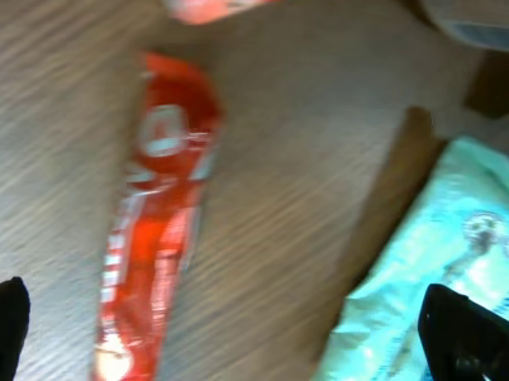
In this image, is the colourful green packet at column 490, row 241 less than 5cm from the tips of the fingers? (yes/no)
No
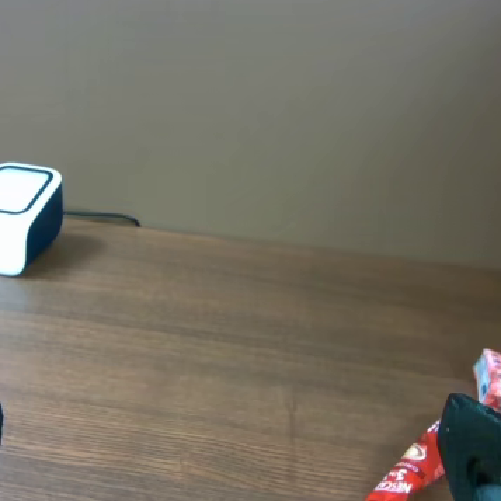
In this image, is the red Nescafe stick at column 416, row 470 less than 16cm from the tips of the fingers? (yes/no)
No
